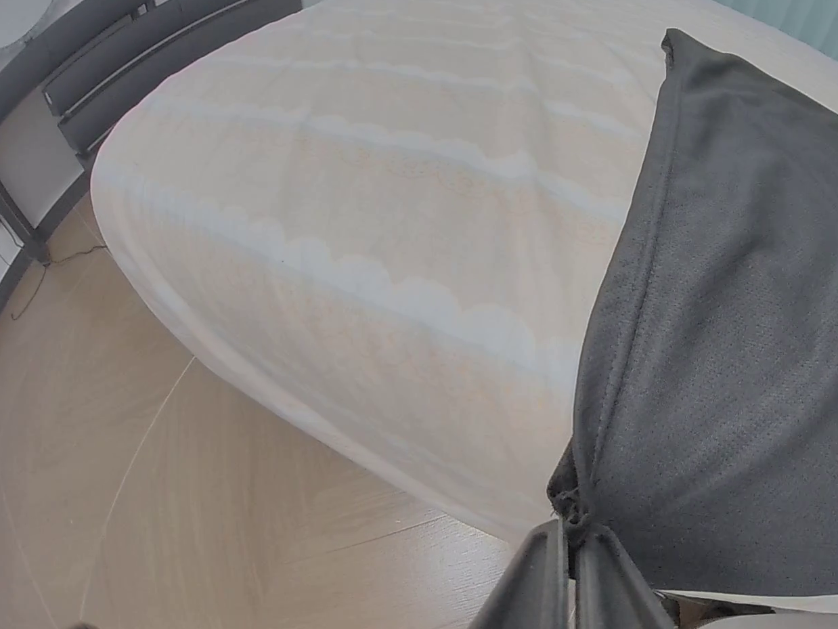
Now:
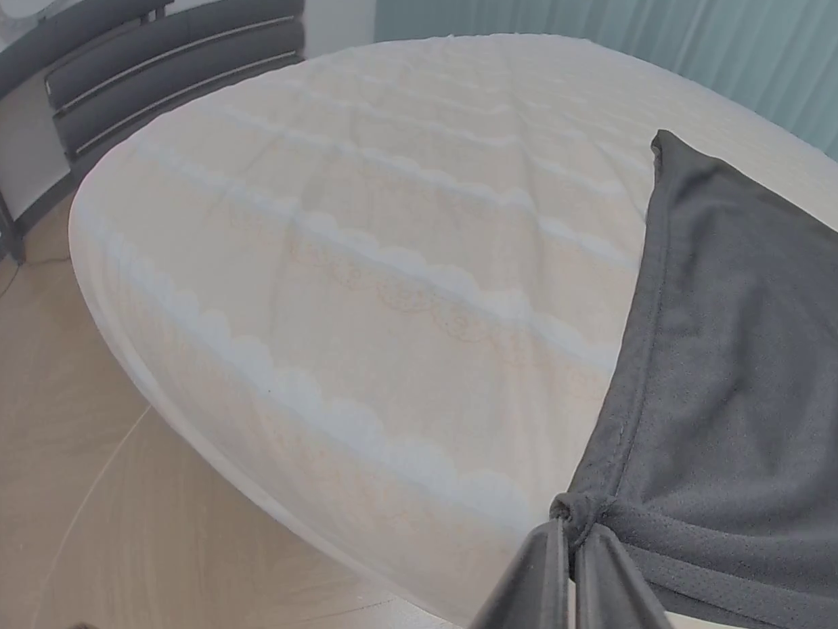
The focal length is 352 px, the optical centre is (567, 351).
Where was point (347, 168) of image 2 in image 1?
[353, 80]
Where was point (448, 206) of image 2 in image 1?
[453, 96]
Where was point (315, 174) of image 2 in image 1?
[323, 89]
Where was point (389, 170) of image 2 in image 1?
[394, 76]
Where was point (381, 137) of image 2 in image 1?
[385, 53]
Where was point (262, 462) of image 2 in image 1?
[277, 335]
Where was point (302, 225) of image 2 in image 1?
[312, 127]
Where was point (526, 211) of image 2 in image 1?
[530, 96]
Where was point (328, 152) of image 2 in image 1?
[334, 71]
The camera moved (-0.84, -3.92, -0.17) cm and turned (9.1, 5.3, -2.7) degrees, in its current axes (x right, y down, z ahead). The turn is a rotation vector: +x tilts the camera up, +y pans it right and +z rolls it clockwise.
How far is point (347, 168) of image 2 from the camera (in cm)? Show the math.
In image 1: (353, 80)
Lens distortion: too large to triangulate
Depth by eye ≈ 18.8 cm
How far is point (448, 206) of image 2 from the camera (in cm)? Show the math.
In image 1: (453, 96)
Lens distortion: too large to triangulate
Depth by eye ≈ 18.8 cm
